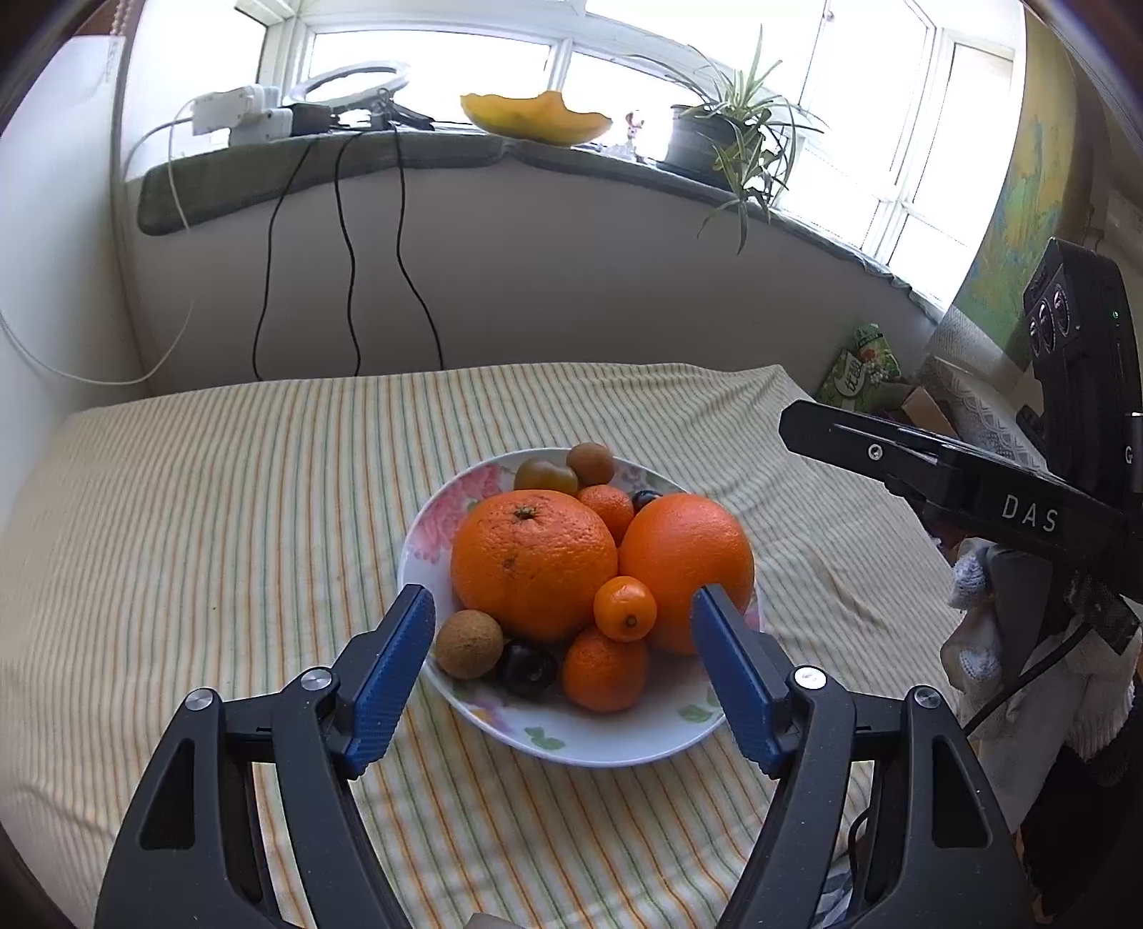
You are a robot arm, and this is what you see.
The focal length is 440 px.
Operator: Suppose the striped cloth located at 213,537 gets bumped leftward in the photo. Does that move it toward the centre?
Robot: no
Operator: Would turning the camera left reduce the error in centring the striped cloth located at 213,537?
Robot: yes
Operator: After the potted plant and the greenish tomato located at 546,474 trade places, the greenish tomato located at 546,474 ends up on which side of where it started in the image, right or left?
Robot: right
